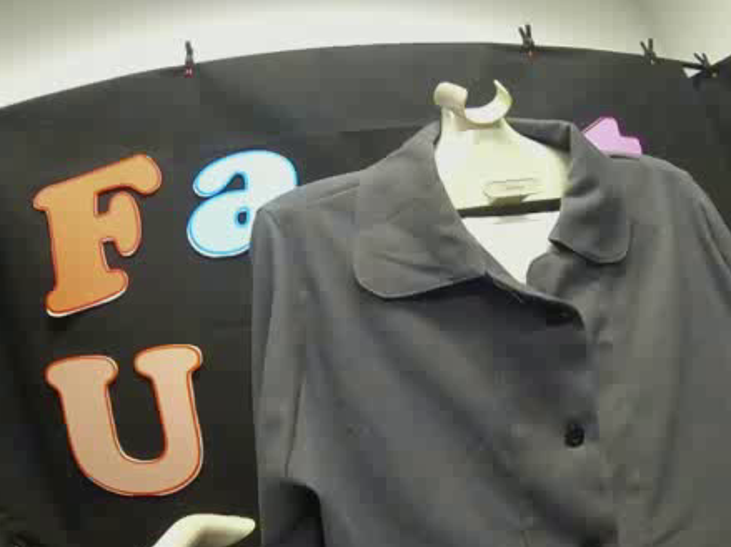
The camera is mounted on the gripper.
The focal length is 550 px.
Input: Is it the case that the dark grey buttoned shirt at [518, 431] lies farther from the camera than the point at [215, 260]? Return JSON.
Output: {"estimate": false}
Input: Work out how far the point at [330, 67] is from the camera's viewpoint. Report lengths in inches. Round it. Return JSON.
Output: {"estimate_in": 46}
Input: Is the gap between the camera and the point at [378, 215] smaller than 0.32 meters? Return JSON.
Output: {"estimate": false}
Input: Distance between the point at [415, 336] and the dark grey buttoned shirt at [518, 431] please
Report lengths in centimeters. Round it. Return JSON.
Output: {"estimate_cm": 11}
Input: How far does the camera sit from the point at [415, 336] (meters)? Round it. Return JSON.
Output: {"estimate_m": 0.37}
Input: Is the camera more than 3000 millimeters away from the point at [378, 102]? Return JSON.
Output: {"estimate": false}
